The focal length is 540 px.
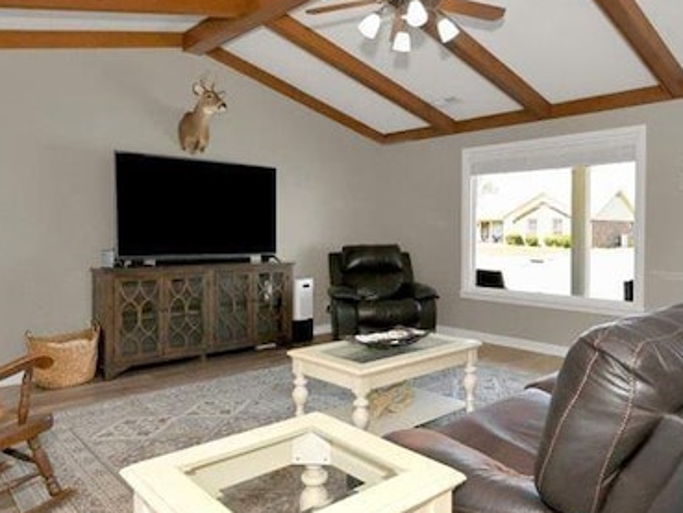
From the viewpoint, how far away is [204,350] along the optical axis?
192 inches

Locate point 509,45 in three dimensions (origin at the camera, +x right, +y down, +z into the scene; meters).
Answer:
(1.33, -1.66, 4.06)

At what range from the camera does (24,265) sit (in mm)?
4502

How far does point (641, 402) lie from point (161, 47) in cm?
499

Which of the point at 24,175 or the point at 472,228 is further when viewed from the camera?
the point at 472,228

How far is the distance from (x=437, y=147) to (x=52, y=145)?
147 inches

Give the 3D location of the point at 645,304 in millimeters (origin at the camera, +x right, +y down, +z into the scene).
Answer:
(2598, 409, 4372)

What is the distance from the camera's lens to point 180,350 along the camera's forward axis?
476 centimetres

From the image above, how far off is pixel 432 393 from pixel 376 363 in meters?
0.93

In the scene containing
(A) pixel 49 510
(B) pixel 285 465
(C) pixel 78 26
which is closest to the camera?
(B) pixel 285 465

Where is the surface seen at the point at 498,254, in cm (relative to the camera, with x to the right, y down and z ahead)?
(182, -3, 601)

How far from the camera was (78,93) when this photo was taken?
4.65 metres

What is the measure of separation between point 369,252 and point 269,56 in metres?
2.20

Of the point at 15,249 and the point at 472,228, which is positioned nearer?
the point at 15,249

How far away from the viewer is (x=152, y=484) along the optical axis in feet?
4.51

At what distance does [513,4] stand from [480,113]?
1844 mm

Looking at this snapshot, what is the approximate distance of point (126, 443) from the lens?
311 cm

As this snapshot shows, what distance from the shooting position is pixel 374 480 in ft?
4.57

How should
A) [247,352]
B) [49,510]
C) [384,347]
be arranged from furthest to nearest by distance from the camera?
[247,352], [384,347], [49,510]

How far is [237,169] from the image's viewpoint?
17.4 feet

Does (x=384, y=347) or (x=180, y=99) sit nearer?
(x=384, y=347)

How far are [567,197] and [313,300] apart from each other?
3.04m

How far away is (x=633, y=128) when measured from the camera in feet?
14.3
